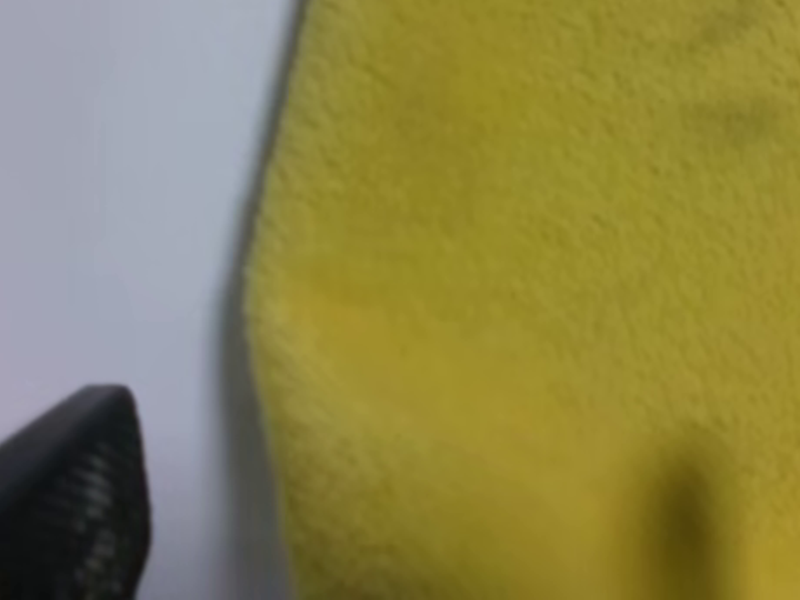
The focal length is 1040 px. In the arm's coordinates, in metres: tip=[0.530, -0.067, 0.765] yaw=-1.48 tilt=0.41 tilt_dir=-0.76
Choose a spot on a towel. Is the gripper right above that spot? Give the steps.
Towel: pixel (668, 183)
Where the gripper would land: (484, 392)
Error right in the image ~ 0.030 m
Error up in the image ~ 0.026 m
Image right, in the arm's axes = (cos(yaw), sin(yaw)) = (cos(-1.48), sin(-1.48)) = (0.091, -0.996)
Image up, in the arm's axes = (-sin(yaw), cos(yaw)) = (0.996, 0.091)
Move = error right * image right + error up * image up = 0.030 * (0.091, -0.996) + 0.026 * (0.996, 0.091) = (0.029, -0.028) m
Goal = tip + move = (0.530, -0.067) + (0.029, -0.028) = (0.559, -0.095) m
Length of the move = sqrt(0.029**2 + (-0.028)**2) = 0.040 m
Lined up (within 0.02 m)? 0.040 >= 0.02, so no
